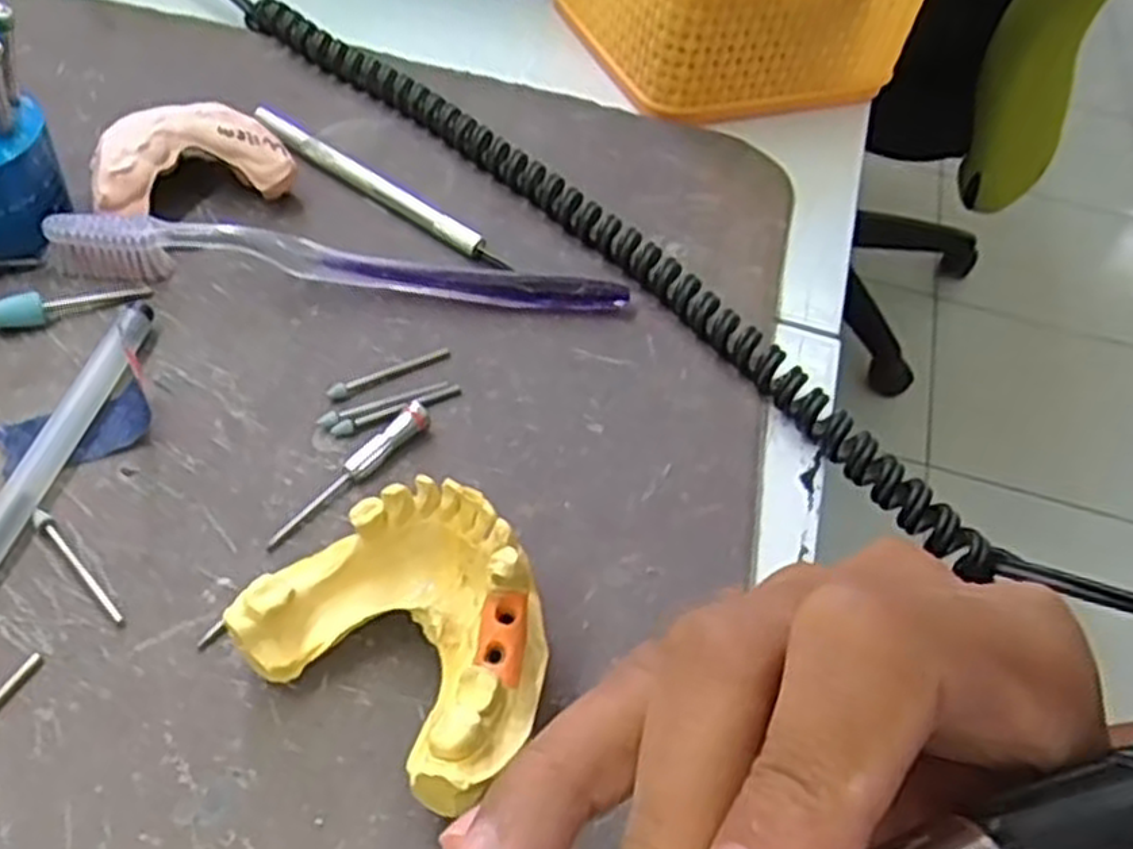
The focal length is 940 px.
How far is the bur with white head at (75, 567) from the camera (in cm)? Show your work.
Opposite edges: (35, 512), (125, 625)
Physical span parallel to the image plane ≈ 3.6 cm
Apparent span = √((125 − 35)² + (625 − 512)²) = 144 px
Distance = focal length × physical span ÷ apparent span = 940 × 3.6 ÷ 144 = 23.5 cm
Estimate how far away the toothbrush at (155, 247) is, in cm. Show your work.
Opposite edges: (48, 243), (630, 294)
Physical span parallel to the image plane ≈ 19.1 cm
Apparent span = √((630 − 48)² + (294 − 243)²) = 584 px
Distance = focal length × physical span ÷ apparent span = 940 × 19.1 ÷ 584 = 30.7 cm
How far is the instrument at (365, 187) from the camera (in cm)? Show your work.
Opposite edges: (254, 113), (507, 267)
Physical span parallel to the image plane ≈ 10.9 cm
Apparent span = √((507 − 254)² + (267 − 113)²) = 296 px
Distance = focal length × physical span ÷ apparent span = 940 × 10.9 ÷ 296 = 34.6 cm
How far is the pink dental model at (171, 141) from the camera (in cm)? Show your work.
Opposite edges: (90, 179), (293, 157)
Physical span parallel to the image plane ≈ 7.1 cm
Apparent span = √((293 − 90)² + (179 − 157)²) = 204 px
Distance = focal length × physical span ÷ apparent span = 940 × 7.1 ÷ 204 = 32.7 cm
